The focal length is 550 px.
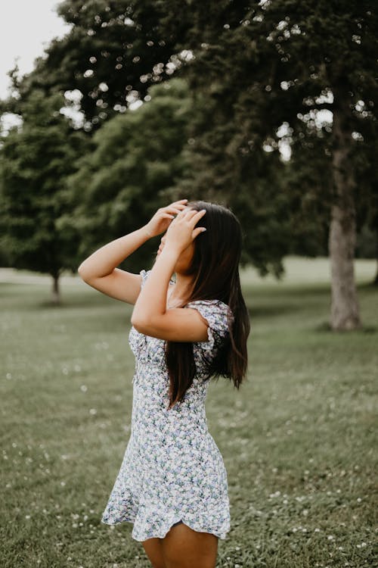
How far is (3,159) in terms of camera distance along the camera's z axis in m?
26.0

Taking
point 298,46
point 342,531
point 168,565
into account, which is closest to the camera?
point 168,565

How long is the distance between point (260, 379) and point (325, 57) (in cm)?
524

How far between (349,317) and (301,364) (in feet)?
12.3

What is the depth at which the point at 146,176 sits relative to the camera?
18000mm

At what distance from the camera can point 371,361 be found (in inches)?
398

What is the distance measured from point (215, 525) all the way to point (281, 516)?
2.43 metres

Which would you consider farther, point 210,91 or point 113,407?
point 210,91

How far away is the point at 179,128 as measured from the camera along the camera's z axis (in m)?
18.3

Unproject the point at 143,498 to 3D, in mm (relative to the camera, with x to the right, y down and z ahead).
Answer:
(-210, 986, 2551)

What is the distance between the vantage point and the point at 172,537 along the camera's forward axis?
2.44 meters

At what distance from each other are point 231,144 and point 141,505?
10662 mm

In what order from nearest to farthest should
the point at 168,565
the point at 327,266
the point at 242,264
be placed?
1. the point at 168,565
2. the point at 242,264
3. the point at 327,266

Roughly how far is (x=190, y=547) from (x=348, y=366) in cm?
795

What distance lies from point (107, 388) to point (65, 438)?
2.30 metres

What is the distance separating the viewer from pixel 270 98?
11.5 meters

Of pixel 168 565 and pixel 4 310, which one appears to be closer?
pixel 168 565

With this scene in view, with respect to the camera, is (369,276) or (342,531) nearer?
(342,531)

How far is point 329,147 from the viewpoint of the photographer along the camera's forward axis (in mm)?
12125

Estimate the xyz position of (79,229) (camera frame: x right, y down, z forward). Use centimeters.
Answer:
(-395, -197, 1991)

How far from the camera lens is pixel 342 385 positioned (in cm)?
857

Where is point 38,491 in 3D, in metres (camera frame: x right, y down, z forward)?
(-1.40, 1.91, 5.13)

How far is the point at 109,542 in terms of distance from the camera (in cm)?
433
